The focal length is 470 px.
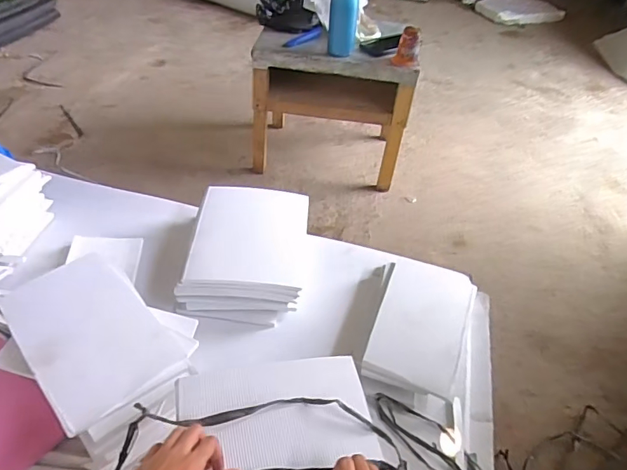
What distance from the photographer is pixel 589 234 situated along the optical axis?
4.355ft

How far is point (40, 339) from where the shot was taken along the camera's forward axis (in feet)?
2.240

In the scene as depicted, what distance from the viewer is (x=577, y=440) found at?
86.9cm

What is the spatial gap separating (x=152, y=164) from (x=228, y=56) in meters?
0.851

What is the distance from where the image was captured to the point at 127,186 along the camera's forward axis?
1.328 m

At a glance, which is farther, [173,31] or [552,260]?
[173,31]

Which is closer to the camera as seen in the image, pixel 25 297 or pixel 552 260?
pixel 25 297

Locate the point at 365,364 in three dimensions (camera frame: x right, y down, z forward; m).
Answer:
(0.092, 0.227, 0.819)

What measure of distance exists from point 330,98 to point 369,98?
0.103m

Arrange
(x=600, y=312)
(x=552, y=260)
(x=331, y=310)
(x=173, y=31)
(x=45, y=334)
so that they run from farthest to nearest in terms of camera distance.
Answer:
(x=173, y=31), (x=552, y=260), (x=600, y=312), (x=331, y=310), (x=45, y=334)

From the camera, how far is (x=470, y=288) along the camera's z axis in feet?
3.126

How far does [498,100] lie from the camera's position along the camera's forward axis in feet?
6.150

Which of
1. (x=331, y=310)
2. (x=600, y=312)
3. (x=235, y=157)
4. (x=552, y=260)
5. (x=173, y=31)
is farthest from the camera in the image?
(x=173, y=31)

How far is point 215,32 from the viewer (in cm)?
225.1

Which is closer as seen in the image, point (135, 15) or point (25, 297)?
point (25, 297)

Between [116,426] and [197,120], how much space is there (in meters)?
1.177

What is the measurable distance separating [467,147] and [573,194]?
0.364m

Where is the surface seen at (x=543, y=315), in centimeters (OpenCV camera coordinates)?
(53.5, 18.8, 108.4)

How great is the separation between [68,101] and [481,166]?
4.669 ft

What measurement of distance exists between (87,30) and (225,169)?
1.245 metres

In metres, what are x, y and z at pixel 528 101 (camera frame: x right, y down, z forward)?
(0.885, -0.549, 1.922)

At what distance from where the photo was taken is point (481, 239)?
4.158 ft

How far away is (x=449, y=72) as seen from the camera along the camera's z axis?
215.9 centimetres
